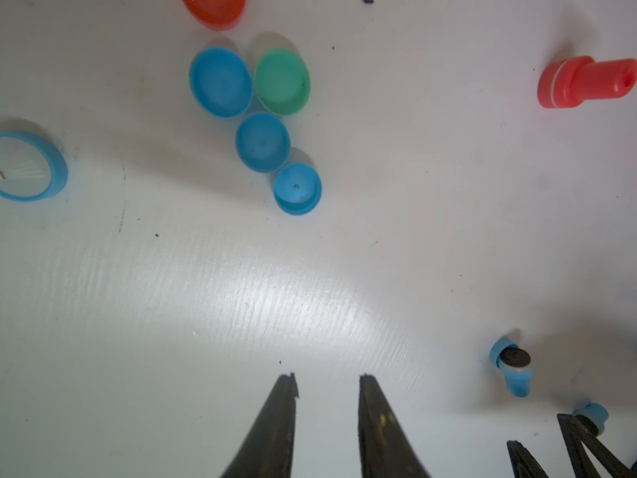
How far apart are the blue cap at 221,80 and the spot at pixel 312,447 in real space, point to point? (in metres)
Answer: 0.249
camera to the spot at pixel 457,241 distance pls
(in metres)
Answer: 0.189
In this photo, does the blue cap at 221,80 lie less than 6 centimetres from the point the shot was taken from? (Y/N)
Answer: N
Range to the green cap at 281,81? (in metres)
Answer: 0.126
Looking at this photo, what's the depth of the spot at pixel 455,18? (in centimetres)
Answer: 14.0
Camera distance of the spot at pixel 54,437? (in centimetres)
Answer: 15.9
